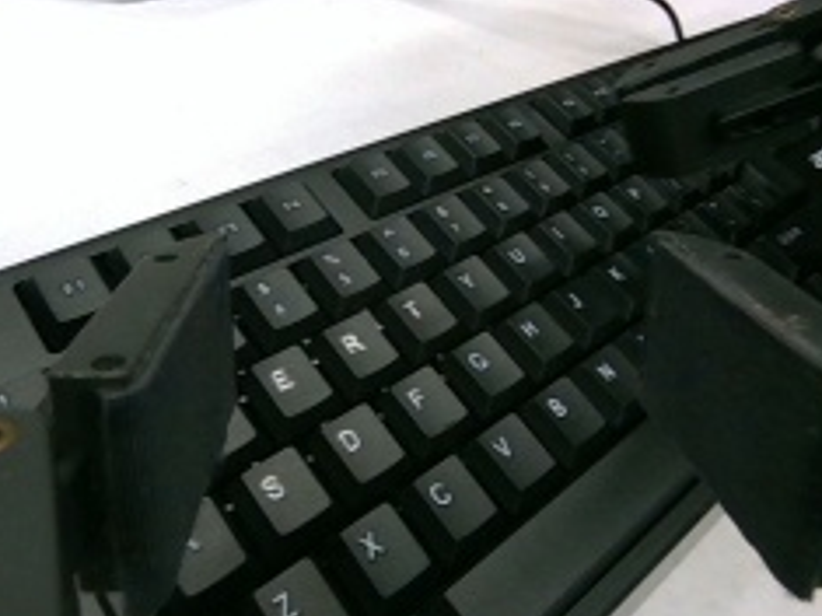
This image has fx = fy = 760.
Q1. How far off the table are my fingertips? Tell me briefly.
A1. I'd estimate 7.6 cm.

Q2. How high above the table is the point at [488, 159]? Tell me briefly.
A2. It's 2.1 cm up.

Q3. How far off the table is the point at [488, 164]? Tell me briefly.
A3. Its height is 2.0 cm.

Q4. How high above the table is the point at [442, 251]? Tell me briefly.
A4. Its height is 1.8 cm.

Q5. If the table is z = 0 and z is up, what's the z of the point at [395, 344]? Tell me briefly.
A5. It's 1.7 cm up.

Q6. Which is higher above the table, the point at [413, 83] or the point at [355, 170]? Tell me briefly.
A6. It's the point at [355, 170].

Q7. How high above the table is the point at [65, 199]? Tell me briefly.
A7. Its height is 0.0 cm.

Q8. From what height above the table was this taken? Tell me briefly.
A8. It's 15.9 cm up.

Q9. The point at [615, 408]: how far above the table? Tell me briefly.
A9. Its height is 1.9 cm.

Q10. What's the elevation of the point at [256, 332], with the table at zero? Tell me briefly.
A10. Its height is 1.9 cm.

